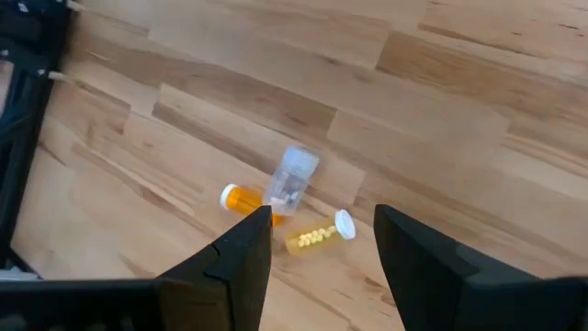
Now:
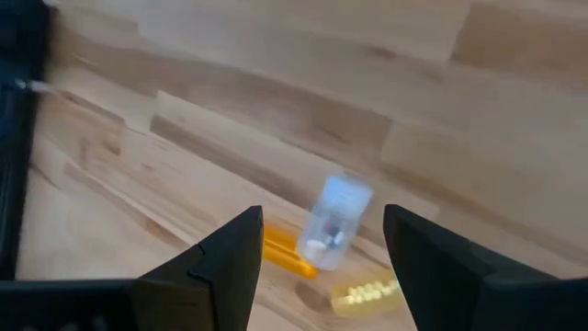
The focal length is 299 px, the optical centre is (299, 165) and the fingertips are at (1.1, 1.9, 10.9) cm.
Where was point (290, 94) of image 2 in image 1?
[265, 88]
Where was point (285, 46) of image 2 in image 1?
[262, 53]
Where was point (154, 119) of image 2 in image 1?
[156, 105]
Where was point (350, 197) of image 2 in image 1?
[303, 165]
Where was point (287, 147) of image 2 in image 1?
[259, 128]
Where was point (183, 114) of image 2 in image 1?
[180, 102]
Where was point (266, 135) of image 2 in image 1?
[245, 119]
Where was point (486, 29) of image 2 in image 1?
[400, 50]
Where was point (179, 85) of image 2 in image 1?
[178, 79]
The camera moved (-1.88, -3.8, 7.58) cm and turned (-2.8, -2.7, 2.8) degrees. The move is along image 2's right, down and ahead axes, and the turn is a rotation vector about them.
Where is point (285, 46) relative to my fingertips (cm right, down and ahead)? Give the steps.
Same point in image 1: (262, 53)
Lens distortion: small
With the camera's turn undone = (262, 53) rotated by (2.8, 2.7, -2.8) degrees = (270, 38)
Disparity in x = 270 - 285 = -15 px
Pixels from centre = 270 - 299 = -29 px
Depth = (focal length * move right - pixels from centre * move ahead) / disparity = (299 * (-1.88) - (-29) * 7.58) / (-15) = (-562.12 - (-219.82)) / (-15) = -342.3 / (-15) = 22.8 cm
Right of the camera = (x - centre x) * depth / focal length = (285 - 299) * 22.8 / 299 = -1.1 cm
Down from the camera = (y - centre y) * depth / focal length = (46 - 165) * 22.8 / 299 = -9.1 cm
From the fingertips = (right, down, depth) - fingertips = (-1.1, -9.1, 22.8) - (1.1, 1.9, 10.9) = (-2.2, -11.0, 11.9) cm
Is that point where the fingertips would close? no
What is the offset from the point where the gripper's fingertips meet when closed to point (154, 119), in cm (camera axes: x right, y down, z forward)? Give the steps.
Same point in image 1: (156, 105)
Lens distortion: small
With the camera's turn undone = (156, 105) rotated by (2.8, 2.7, -2.8) degrees = (169, 98)
Disparity in y = 98 - 119 = -21 px
Pixels from centre = 98 - 165 = -67 px
Depth = (focal length * move down - pixels from centre * move ahead) / disparity = (299 * (-3.8) - (-67) * 7.58) / (-21) = (-1136.2 - (-507.86)) / (-21) = -628.34 / (-21) = 29.9 cm
Right of the camera = (x - centre x) * depth / focal length = (154 - 299) * 29.9 / 299 = -14.5 cm
Down from the camera = (y - centre y) * depth / focal length = (119 - 165) * 29.9 / 299 = -4.6 cm
From the fingertips = (right, down, depth) - fingertips = (-14.5, -4.6, 29.9) - (1.1, 1.9, 10.9) = (-15.6, -6.5, 19.0) cm
Is that point where the fingertips would close? no
